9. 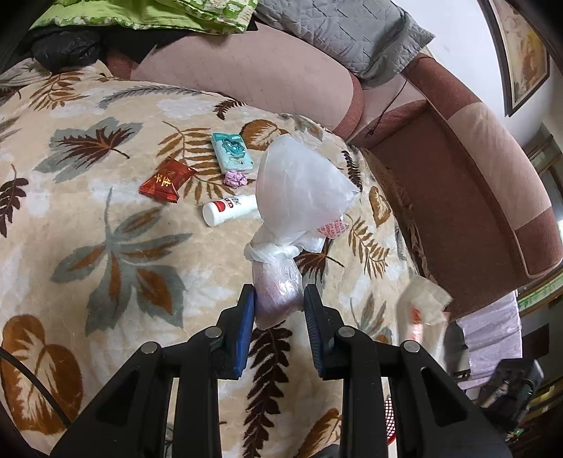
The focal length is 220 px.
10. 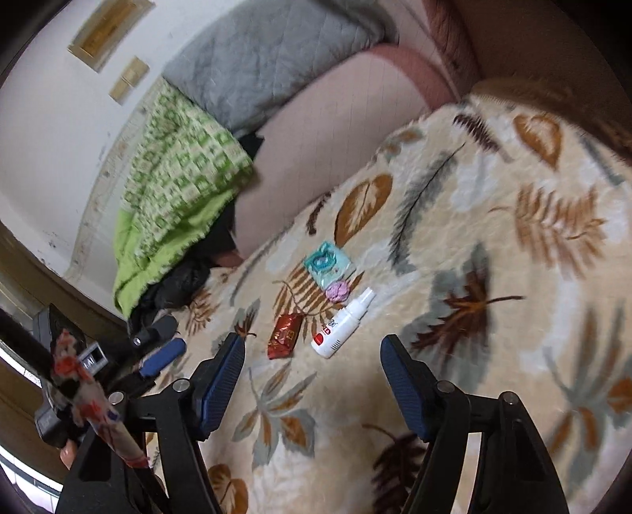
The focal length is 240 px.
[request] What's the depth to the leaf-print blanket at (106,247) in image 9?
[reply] 17.2 cm
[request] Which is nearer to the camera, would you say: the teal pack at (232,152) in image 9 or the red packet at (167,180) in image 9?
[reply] the red packet
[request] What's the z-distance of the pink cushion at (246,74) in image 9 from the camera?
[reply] 41.5 cm
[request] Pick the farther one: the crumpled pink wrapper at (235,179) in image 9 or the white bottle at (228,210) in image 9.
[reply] the crumpled pink wrapper
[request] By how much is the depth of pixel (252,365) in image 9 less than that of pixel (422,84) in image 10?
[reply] 19.5 cm
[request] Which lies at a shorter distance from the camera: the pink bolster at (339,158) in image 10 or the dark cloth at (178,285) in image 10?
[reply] the pink bolster
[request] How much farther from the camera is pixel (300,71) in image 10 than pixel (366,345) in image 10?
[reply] 19.4 cm
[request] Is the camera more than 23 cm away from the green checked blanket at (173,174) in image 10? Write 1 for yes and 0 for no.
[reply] 1
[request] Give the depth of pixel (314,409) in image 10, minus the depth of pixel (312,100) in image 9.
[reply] -27.6 cm
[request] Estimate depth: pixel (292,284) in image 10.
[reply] 41.0 cm
